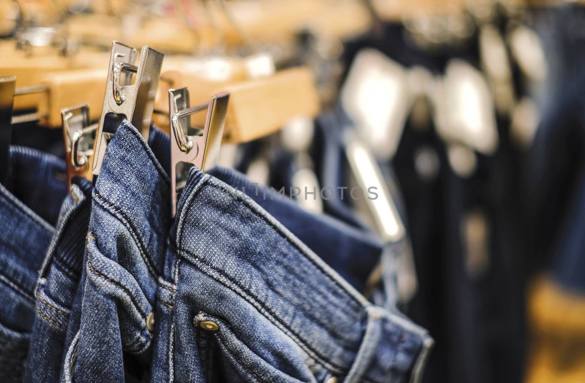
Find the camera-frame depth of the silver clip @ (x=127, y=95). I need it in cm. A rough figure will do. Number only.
20
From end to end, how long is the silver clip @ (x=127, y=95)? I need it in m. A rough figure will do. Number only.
0.06
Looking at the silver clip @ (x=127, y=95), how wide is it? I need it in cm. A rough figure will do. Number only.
2
